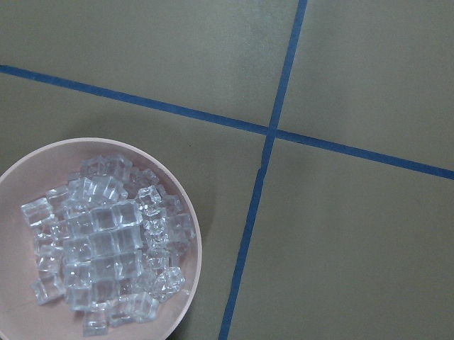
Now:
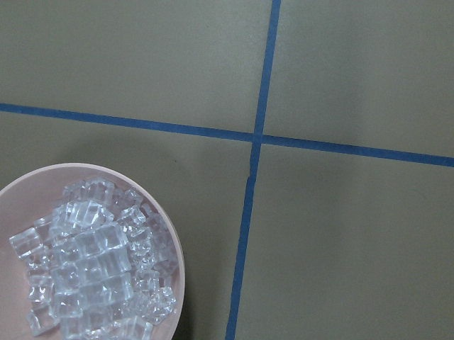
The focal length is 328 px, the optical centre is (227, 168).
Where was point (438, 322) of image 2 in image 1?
[418, 317]
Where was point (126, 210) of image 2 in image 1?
[144, 189]
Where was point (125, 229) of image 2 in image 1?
[140, 208]
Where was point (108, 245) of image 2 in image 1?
[123, 222]
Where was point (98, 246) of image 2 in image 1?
[113, 222]
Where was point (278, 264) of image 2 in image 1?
[279, 253]
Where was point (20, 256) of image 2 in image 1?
[31, 224]
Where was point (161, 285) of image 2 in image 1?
[170, 264]
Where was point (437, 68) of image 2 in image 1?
[444, 85]
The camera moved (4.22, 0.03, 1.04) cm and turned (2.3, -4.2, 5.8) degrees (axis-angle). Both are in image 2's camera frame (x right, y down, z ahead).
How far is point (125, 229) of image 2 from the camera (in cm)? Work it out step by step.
Match in image 1: (140, 208)
Lens distortion: small
With the camera's turn undone = (140, 208) rotated by (-2.3, 4.2, -5.8) degrees = (170, 228)
Shift in x = 170 - 125 = 45 px
Pixels from centre = 170 - 227 = -57 px
Depth = (focal length * move right - pixels from centre * move ahead) / shift = (328 * 4.22 - (-57) * 1.04) / 45 = (1384.16 - (-59.28)) / 45 = 1443.44 / 45 = 32.1 cm
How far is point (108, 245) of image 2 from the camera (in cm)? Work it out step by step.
Match in image 1: (123, 222)
Lens distortion: small
With the camera's turn undone = (123, 222) rotated by (-2.3, 4.2, -5.8) degrees = (155, 243)
Shift in x = 155 - 108 = 47 px
Pixels from centre = 155 - 227 = -72 px
Depth = (focal length * move right - pixels from centre * move ahead) / shift = (328 * 4.22 - (-72) * 1.04) / 47 = (1384.16 - (-74.88)) / 47 = 1459.04 / 47 = 31.0 cm
